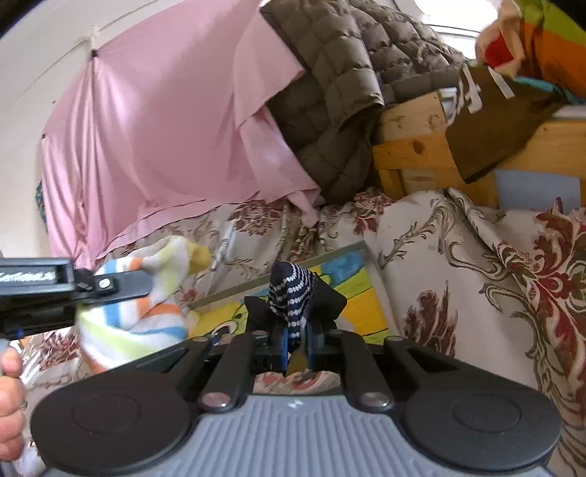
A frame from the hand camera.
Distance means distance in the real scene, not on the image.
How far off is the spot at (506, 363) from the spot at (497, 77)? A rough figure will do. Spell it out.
Twenty-nine centimetres.

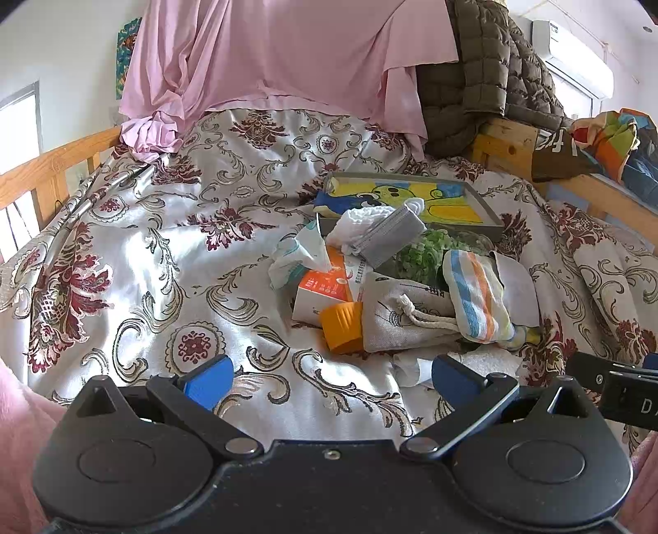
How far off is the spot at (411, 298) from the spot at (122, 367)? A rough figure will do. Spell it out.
Twenty-nine centimetres.

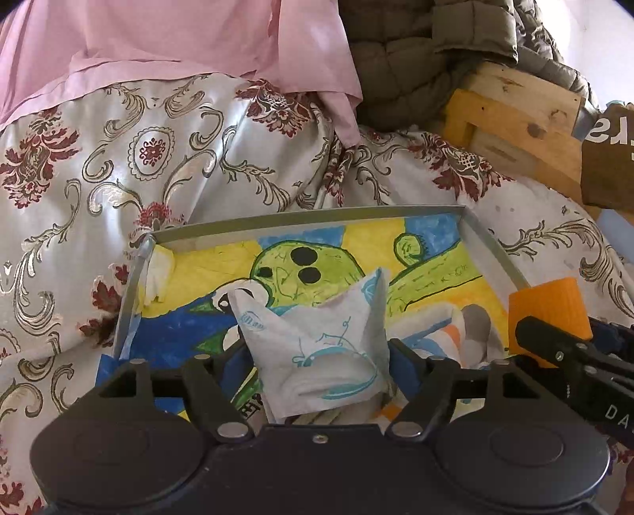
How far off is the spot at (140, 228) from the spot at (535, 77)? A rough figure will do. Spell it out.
Fifty-eight centimetres.

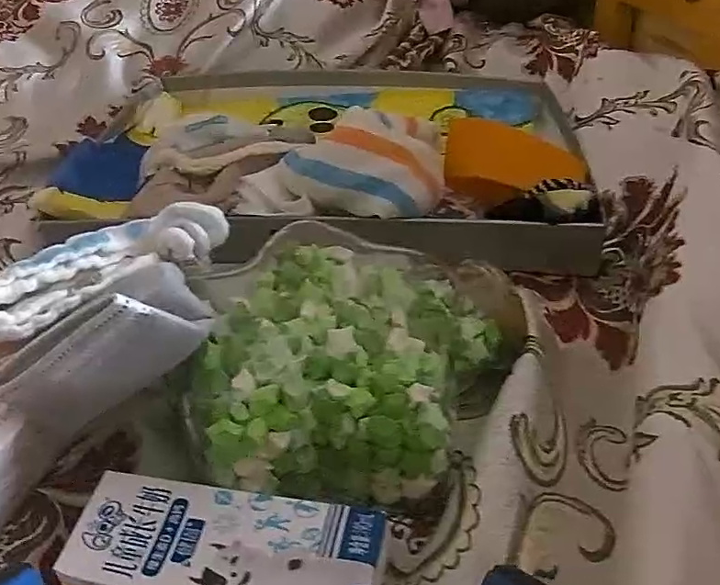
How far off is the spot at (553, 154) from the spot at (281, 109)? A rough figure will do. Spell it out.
Twenty-seven centimetres.

